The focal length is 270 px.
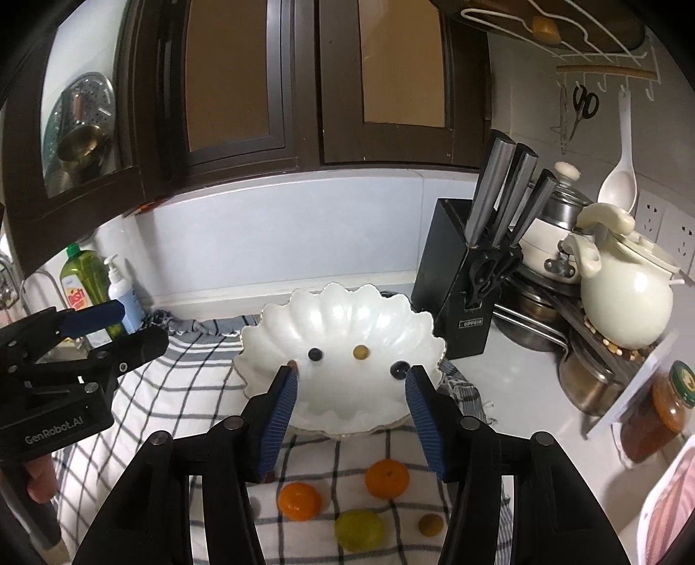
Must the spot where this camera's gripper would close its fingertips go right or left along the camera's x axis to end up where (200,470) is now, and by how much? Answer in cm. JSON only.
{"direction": "left", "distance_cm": 4.7}

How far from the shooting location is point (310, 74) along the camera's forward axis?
0.350m

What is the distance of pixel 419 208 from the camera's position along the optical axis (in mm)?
455

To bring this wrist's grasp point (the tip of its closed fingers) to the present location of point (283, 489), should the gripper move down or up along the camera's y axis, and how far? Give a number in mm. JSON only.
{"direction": "down", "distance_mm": 158}

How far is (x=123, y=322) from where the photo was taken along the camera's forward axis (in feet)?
1.376

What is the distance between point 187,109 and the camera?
15.82 inches

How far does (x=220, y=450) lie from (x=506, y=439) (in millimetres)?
88

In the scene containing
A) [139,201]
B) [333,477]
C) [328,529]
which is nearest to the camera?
[328,529]

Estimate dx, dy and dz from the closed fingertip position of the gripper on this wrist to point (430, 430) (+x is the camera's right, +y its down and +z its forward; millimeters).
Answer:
(25, 7, -50)

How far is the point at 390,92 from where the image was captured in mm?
395

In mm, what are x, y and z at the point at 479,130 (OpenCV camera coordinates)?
(267, -354, 433)

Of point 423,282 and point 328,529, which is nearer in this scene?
point 328,529

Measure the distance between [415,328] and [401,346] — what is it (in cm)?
3.5

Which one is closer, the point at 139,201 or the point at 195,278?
the point at 139,201

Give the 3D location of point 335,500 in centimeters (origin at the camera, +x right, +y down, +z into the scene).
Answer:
(-1.7, 21.6, 22.8)

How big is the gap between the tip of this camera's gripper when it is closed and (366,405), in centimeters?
22.6

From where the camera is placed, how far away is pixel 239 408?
1.081 feet

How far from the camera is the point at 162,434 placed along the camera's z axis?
0.201 feet

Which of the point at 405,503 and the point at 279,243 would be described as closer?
the point at 405,503

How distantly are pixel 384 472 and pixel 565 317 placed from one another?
0.312 metres

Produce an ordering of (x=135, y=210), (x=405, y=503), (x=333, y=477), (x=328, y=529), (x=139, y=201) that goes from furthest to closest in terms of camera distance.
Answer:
(x=135, y=210) > (x=139, y=201) > (x=333, y=477) > (x=405, y=503) > (x=328, y=529)

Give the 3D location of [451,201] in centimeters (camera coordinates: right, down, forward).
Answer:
(13.9, -13.5, 33.5)

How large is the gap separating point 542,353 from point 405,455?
31.7cm

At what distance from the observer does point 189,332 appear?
1.510 feet

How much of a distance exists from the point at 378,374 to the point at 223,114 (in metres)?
0.602

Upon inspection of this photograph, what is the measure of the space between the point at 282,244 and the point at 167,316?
29.8 cm

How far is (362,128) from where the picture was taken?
0.422m
